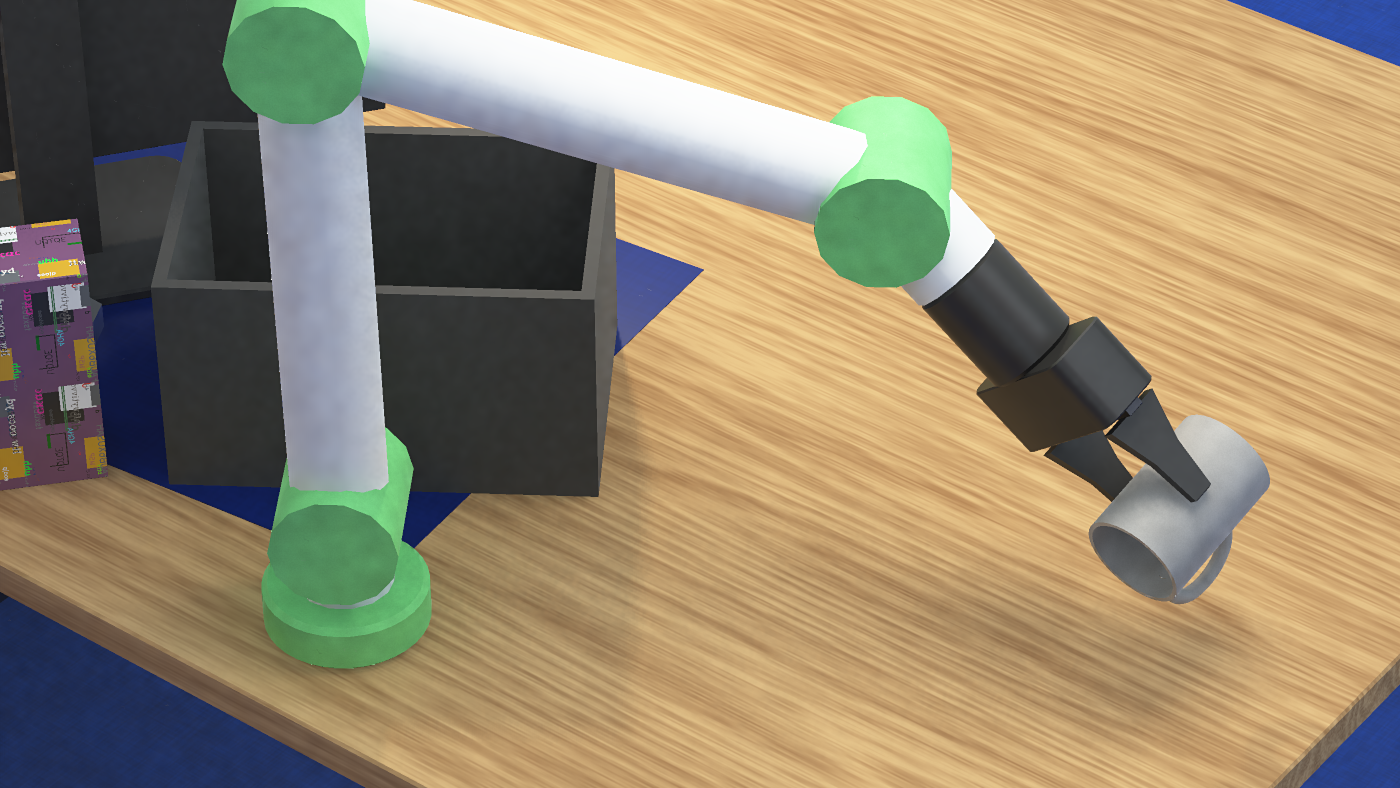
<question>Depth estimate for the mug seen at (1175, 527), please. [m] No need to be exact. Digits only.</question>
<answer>3.0</answer>
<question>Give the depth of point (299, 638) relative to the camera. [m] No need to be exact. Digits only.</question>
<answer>3.1</answer>
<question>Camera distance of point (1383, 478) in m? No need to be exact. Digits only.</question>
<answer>3.2</answer>
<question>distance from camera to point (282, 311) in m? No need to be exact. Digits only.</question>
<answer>2.9</answer>
